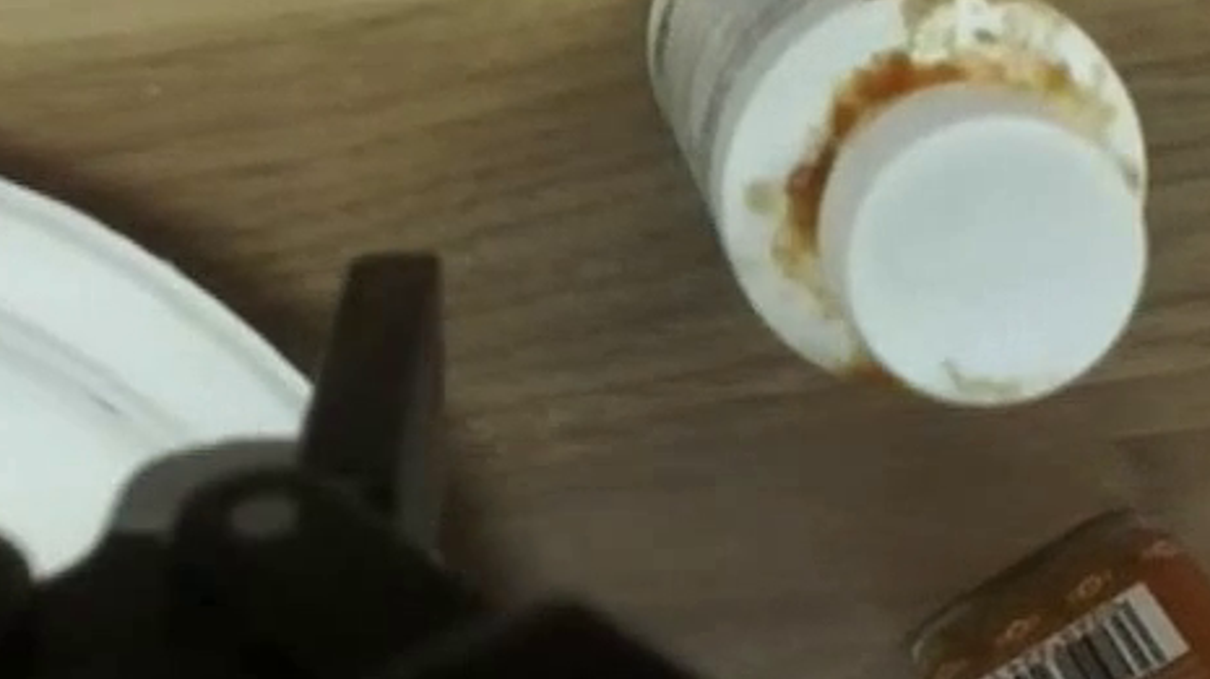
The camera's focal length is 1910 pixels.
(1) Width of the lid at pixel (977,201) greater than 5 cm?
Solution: nope
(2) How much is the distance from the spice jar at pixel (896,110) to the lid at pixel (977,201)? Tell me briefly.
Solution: ~1.2 cm
